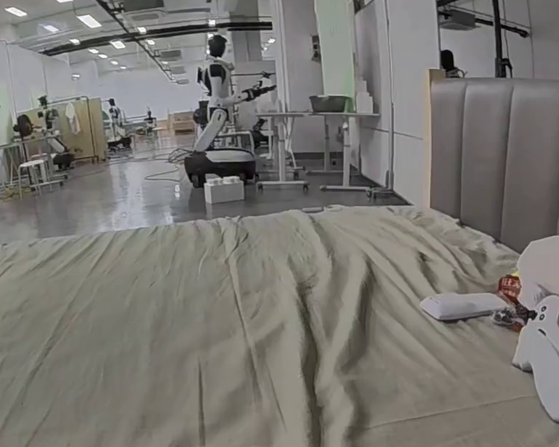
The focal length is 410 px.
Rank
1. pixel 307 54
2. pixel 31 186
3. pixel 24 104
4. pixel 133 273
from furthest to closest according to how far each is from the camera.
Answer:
pixel 24 104 > pixel 307 54 > pixel 31 186 > pixel 133 273

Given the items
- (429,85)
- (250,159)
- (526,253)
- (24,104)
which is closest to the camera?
(526,253)

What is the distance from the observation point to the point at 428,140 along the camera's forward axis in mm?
1108

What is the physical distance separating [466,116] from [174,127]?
6178 mm

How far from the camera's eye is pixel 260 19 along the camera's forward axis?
23.063ft

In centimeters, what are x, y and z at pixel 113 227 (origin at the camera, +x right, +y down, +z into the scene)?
(-131.4, 0.2, 312.8)

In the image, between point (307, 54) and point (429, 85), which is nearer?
point (429, 85)

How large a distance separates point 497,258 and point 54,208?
14.181 ft

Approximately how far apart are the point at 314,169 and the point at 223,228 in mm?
4110

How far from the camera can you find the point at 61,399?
13.91 inches

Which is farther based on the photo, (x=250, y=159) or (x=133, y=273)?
(x=250, y=159)

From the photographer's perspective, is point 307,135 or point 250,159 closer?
point 250,159

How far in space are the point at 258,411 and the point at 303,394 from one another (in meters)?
0.050

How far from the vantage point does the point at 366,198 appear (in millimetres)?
3643

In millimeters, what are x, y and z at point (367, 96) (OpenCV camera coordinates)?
(807, -1145, 3637)

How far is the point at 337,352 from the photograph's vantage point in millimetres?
454

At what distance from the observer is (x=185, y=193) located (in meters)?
4.091

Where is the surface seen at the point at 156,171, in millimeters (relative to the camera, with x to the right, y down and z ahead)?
(-1617, -742, 5401)

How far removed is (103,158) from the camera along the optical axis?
651.5 cm

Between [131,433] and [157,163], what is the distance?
588.5cm

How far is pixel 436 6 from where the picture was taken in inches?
91.11

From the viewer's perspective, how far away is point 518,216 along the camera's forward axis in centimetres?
77.3

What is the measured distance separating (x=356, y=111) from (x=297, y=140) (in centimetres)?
183.8
